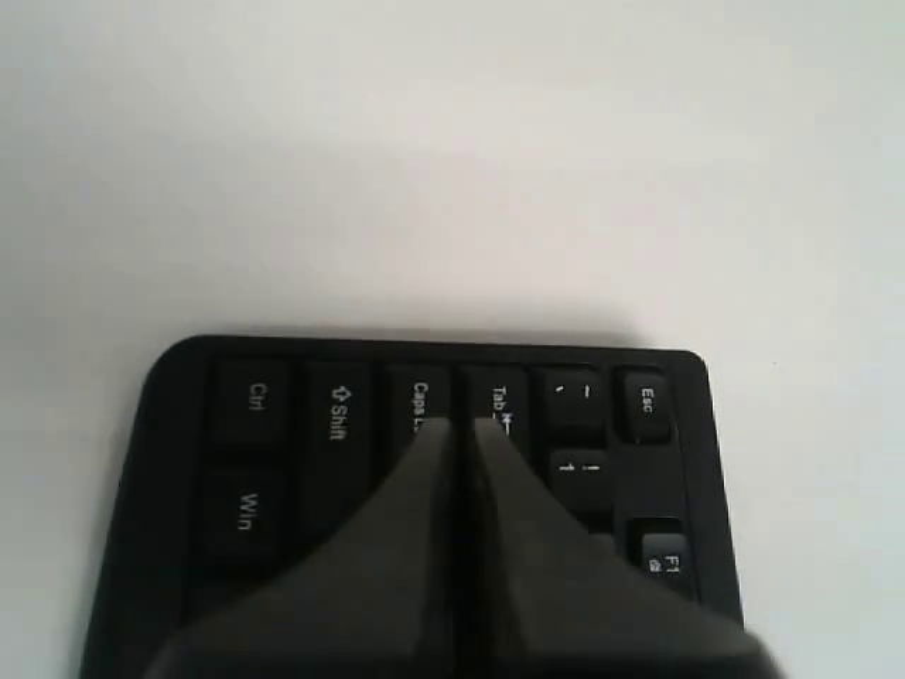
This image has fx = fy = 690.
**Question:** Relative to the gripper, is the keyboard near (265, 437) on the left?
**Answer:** Yep.

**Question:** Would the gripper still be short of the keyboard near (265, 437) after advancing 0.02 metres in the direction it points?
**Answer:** Yep.

